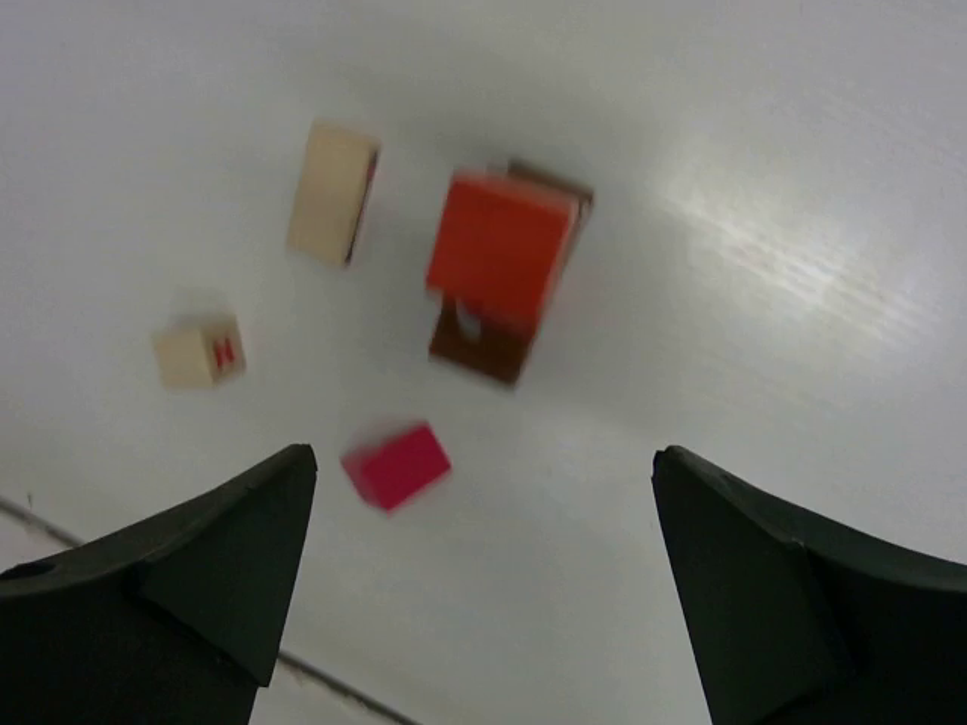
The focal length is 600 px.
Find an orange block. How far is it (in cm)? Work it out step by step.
Position in the image: (505, 227)
Endpoints: (440, 230), (561, 267)
Size in the image = √((561 − 440)² + (267 − 230)²) = 127 px
True size ≈ 2.9 cm
Depth = focal length × true size / size in the image = 600 × 2.9 / 127 = 13.7 cm
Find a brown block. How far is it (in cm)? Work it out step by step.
Position in the image: (494, 351)
Endpoints: (437, 326), (524, 360)
Size in the image = √((524 − 437)² + (360 − 326)²) = 93 px
True size ≈ 2.8 cm
Depth = focal length × true size / size in the image = 600 × 2.8 / 93 = 18.1 cm
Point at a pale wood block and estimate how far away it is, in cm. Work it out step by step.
Position in the image: (340, 157)
Endpoints: (314, 255), (348, 130)
Size in the image = √((348 − 314)² + (255 − 130)²) = 130 px
True size ≈ 5.8 cm
Depth = focal length × true size / size in the image = 600 × 5.8 / 130 = 26.8 cm
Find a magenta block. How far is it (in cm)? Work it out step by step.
Position in the image: (390, 472)
Endpoints: (383, 441), (413, 494)
Size in the image = √((413 − 383)² + (494 − 441)²) = 61 px
True size ≈ 3.0 cm
Depth = focal length × true size / size in the image = 600 × 3.0 / 61 = 29.5 cm
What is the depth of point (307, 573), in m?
0.351
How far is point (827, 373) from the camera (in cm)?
26.1
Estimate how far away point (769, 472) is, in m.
0.279
